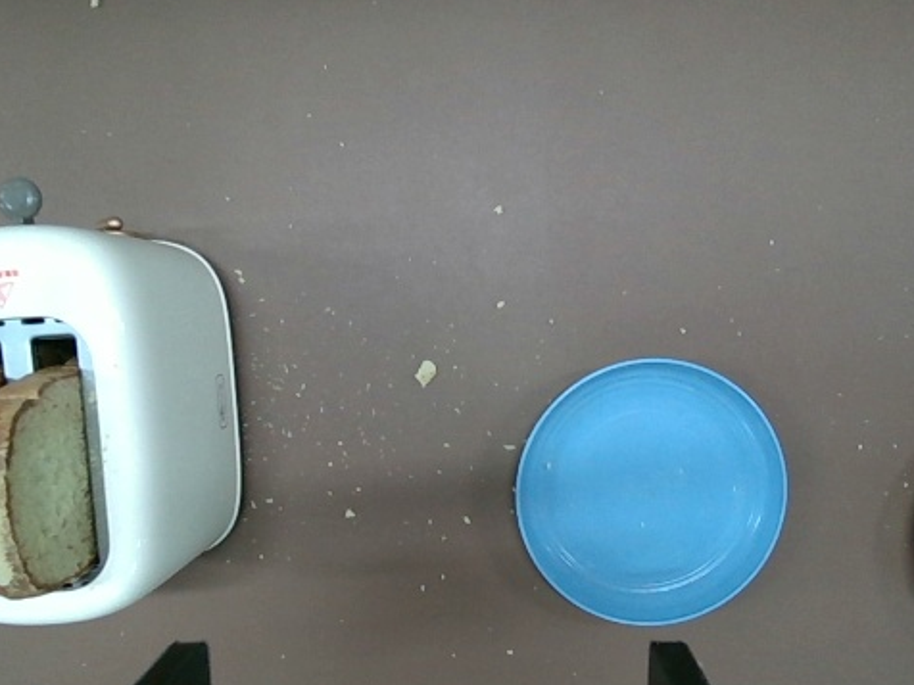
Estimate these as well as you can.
Prompt: Suppose a hand presses on the camera-view left side of the toaster @ <25, 296> and shoves it sideways; will the toaster @ <25, 296> go toward the gripper or away from the gripper?
Response: toward the gripper

Prompt: If something struck the toaster @ <25, 296> on its right as seen in the photo, would the toaster @ <25, 296> move toward the middle or the edge of the frame?
Response: the edge

